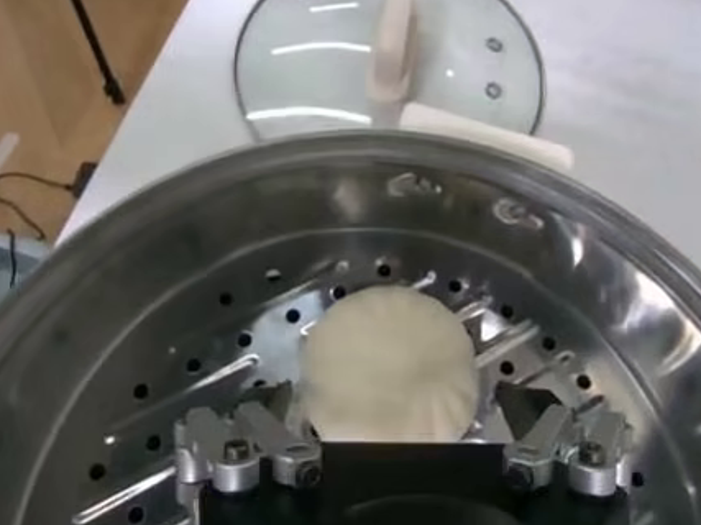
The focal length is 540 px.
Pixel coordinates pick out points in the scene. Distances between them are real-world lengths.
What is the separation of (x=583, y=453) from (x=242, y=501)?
0.10m

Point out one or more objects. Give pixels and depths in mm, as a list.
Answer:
- baozi (386, 366): 202 mm

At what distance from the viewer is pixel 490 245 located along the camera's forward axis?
0.828ft

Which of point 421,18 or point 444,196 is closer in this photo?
point 444,196

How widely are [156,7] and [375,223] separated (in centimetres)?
155.1

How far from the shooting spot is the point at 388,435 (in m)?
0.20

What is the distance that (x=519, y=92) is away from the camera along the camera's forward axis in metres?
0.46

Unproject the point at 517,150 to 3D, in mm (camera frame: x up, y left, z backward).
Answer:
(50, -75, -236)

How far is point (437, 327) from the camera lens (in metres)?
0.21

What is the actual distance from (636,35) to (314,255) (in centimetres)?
44.2

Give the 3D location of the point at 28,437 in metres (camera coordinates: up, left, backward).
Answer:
(-0.068, 0.124, -0.211)

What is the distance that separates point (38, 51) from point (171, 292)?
5.084ft

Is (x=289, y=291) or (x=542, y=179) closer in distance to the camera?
(x=542, y=179)

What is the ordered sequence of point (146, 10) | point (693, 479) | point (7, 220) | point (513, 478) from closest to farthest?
point (513, 478), point (693, 479), point (7, 220), point (146, 10)

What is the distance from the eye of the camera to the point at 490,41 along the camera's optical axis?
488mm

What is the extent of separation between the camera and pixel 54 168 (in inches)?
52.28

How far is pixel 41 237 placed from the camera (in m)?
1.25

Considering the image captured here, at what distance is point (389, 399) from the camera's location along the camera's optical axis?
7.92 inches
